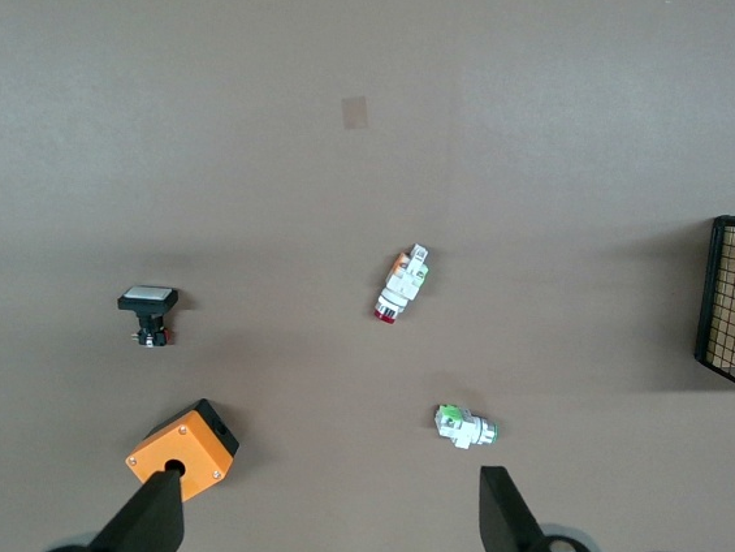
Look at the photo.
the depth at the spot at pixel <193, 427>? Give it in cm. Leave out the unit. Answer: 50.2
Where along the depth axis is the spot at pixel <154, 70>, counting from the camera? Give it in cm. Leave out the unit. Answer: 48.8
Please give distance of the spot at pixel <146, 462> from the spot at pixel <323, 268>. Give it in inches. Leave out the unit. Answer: 10.4
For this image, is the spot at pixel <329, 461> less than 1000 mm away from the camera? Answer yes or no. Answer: yes
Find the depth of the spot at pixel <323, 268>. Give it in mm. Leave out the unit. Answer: 525
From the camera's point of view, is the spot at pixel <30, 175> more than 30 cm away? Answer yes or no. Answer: yes
